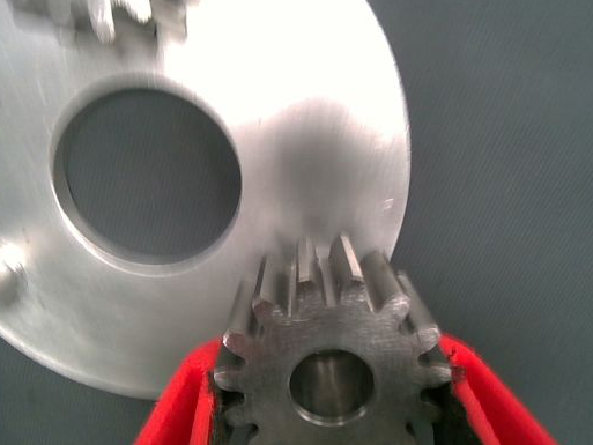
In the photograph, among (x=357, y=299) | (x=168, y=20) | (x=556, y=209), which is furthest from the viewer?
(x=556, y=209)

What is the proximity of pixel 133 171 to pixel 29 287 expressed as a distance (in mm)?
46

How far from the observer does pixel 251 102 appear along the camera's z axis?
0.357 feet

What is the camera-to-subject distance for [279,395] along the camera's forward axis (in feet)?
0.253

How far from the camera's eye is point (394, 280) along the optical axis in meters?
0.079

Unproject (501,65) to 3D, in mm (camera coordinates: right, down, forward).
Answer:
(50, -38, 111)

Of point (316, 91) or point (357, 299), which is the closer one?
point (357, 299)

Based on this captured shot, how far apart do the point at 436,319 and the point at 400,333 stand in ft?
0.212

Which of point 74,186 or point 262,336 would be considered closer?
point 262,336

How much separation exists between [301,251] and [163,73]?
5.6cm

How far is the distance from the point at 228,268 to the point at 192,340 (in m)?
0.026

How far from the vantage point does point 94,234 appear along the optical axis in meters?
0.125

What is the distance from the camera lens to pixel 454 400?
7.4 cm

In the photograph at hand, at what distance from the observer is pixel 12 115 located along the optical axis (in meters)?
0.111

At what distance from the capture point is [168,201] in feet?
0.402

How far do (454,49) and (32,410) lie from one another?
171 mm

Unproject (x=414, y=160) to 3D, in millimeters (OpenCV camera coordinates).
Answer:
(31, -16, 118)

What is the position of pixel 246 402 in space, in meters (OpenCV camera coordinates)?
(-0.009, 0.032, 0.077)

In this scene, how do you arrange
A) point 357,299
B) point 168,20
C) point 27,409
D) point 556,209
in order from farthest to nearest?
point 27,409 → point 556,209 → point 168,20 → point 357,299

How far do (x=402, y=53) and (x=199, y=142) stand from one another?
0.182 feet

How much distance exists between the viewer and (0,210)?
119 mm

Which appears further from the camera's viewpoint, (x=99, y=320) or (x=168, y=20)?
(x=99, y=320)

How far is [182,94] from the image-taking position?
11.4 cm
